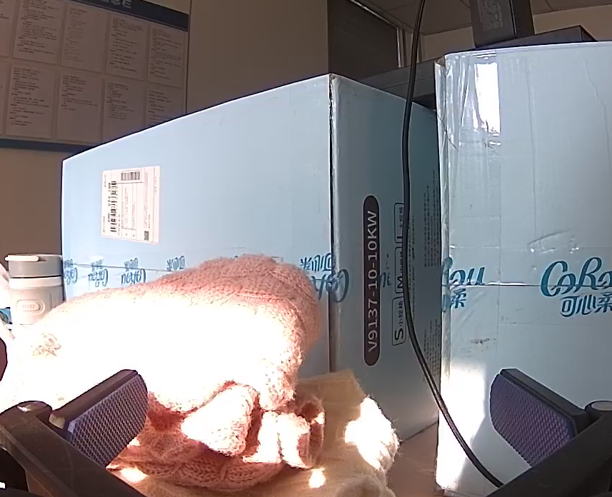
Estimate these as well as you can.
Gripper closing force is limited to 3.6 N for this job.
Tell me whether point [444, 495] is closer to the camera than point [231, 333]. No.
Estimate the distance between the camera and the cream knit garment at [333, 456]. 23.7 cm.
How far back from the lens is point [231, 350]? 24.0 cm.
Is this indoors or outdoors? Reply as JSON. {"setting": "indoors"}
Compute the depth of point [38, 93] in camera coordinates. 192.0 cm.
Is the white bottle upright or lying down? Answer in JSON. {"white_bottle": "upright"}
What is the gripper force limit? The gripper closing force is limited to 3.6 N.
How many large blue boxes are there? Two boxes
